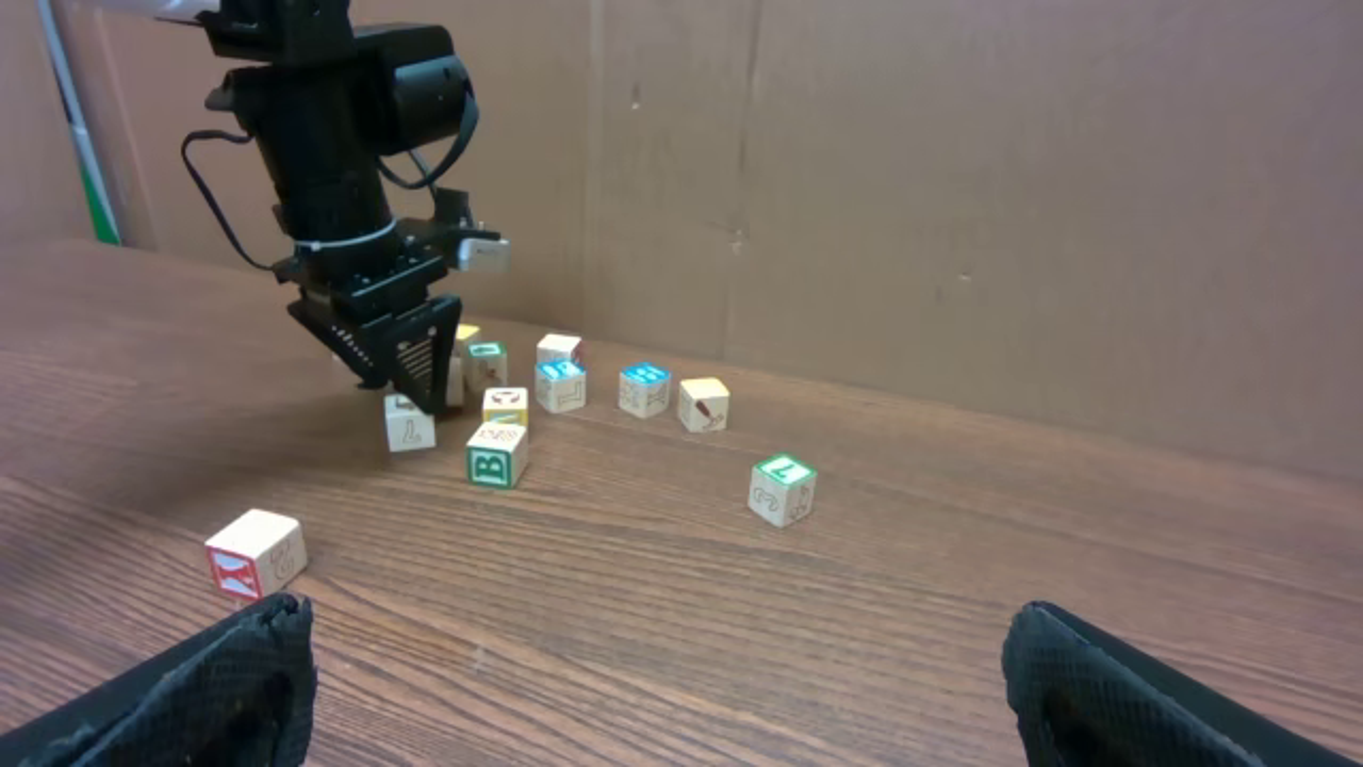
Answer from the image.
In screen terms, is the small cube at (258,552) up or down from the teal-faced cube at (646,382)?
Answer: down
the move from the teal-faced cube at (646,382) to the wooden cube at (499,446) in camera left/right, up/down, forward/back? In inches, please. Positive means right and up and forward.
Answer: [-3.5, -1.6, -3.8]
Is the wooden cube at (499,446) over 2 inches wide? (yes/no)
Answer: no
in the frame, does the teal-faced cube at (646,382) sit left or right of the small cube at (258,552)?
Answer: right
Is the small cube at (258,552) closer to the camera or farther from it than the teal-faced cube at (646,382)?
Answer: closer
